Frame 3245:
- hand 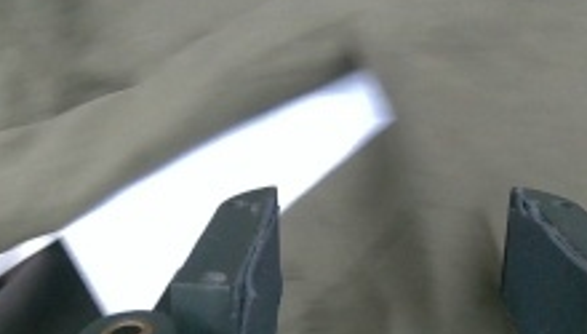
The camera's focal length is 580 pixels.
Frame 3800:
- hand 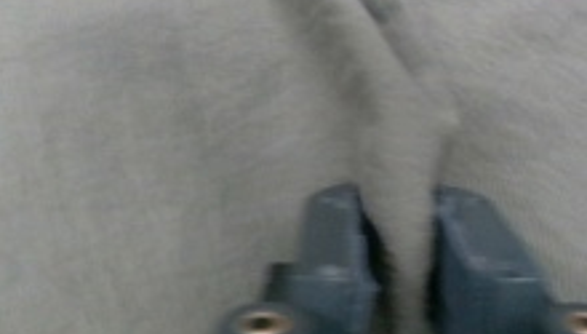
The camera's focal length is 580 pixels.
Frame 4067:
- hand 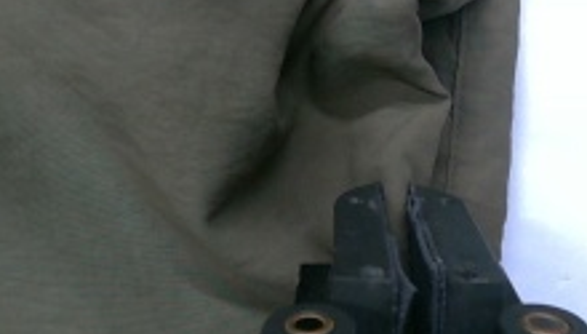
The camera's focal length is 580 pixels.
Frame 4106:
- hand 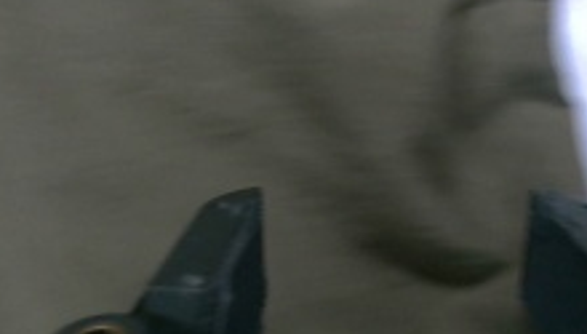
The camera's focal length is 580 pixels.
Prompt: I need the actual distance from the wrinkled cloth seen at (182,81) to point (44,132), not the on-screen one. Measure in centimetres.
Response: 4.2

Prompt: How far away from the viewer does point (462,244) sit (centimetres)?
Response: 13.5

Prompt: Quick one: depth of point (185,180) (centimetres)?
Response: 16.0

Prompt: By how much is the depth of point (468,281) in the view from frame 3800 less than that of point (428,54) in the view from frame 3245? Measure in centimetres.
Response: 5.8

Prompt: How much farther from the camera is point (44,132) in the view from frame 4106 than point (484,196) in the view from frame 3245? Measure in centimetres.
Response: 5.7

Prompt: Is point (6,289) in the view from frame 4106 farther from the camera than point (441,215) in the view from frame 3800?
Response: Yes.

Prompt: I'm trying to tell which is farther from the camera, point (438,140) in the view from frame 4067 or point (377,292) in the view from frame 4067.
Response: point (438,140) in the view from frame 4067

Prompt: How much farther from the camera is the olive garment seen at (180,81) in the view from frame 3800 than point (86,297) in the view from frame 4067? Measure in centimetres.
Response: 2.1

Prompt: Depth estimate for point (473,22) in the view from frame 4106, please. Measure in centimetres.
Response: 17.2

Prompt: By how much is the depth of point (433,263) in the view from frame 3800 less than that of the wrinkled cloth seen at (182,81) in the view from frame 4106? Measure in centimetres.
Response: 7.7

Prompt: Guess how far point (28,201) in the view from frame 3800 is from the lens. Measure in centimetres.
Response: 12.9

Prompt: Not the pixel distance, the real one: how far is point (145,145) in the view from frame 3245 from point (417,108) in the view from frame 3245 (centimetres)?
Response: 6.0

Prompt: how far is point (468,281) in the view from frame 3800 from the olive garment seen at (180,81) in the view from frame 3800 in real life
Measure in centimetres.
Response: 8.9

